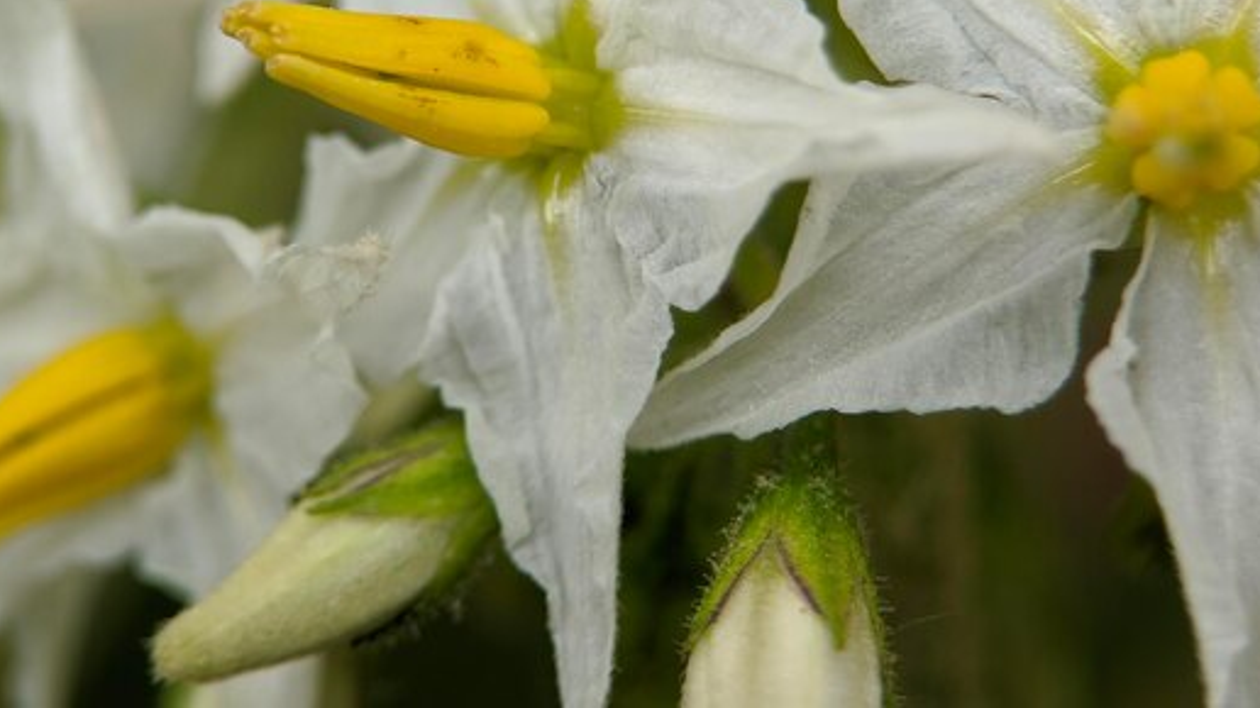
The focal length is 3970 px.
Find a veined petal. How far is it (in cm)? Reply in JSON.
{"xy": [907, 301], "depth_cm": 8.3}
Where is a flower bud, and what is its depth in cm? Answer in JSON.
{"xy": [340, 560], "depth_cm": 8.7}
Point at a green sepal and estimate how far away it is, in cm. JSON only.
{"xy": [799, 550], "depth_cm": 8.5}
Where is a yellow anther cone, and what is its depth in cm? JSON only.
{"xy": [413, 76], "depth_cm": 8.6}
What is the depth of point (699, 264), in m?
0.083
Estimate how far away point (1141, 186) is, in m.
0.085
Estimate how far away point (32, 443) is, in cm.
9.8
